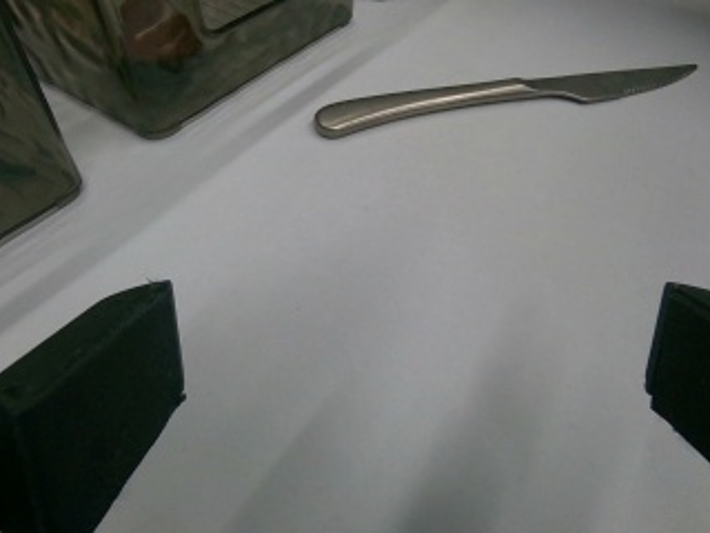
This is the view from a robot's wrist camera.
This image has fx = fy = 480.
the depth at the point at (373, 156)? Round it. I'd estimate 0.21 meters.
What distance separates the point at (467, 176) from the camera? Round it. Looks like 0.20 meters.
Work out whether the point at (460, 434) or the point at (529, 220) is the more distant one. The point at (529, 220) is further.
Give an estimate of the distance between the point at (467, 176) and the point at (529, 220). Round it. Looks like 0.03 meters.
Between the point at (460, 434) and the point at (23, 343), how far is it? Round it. Approximately 0.13 meters.
